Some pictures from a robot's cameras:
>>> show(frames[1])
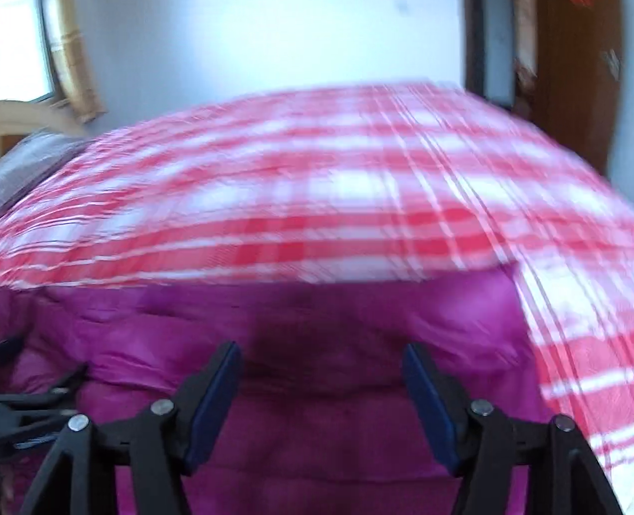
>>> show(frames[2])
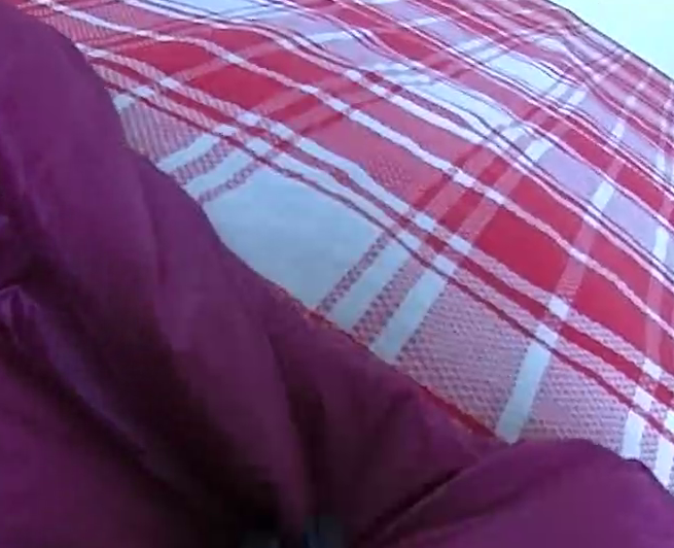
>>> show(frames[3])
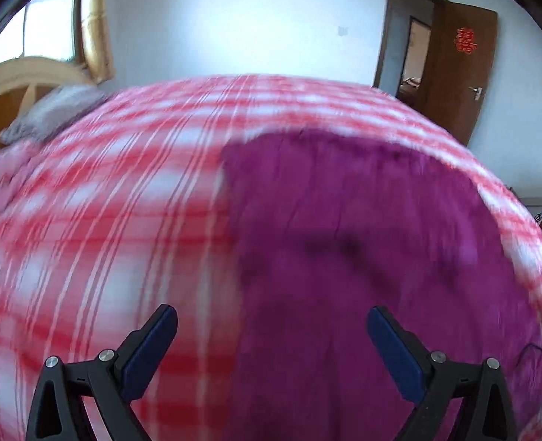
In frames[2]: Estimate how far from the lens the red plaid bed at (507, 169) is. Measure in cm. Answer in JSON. {"value_cm": 27.7}
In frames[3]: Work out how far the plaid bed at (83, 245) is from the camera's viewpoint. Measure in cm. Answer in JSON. {"value_cm": 21.9}
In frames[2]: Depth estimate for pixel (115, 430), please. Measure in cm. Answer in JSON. {"value_cm": 10.1}
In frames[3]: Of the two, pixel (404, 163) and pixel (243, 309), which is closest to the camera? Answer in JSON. {"value": "pixel (243, 309)"}
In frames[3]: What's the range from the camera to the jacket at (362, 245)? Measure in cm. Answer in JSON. {"value_cm": 21.5}
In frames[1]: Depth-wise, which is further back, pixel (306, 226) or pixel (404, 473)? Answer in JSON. {"value": "pixel (306, 226)"}
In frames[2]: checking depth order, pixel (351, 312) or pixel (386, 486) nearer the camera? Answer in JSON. {"value": "pixel (386, 486)"}
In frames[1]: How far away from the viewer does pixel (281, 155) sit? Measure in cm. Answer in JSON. {"value_cm": 46.3}
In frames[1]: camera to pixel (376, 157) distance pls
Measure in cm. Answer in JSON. {"value_cm": 41.6}
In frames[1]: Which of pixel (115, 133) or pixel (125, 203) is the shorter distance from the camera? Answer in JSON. {"value": "pixel (125, 203)"}
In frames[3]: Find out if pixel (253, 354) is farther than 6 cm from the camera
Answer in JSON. {"value": true}
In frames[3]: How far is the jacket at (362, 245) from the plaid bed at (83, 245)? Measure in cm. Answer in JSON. {"value_cm": 33.2}
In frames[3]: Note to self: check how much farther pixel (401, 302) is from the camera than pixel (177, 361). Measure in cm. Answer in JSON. {"value_cm": 2.8}
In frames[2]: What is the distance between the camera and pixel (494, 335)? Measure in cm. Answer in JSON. {"value_cm": 18.0}
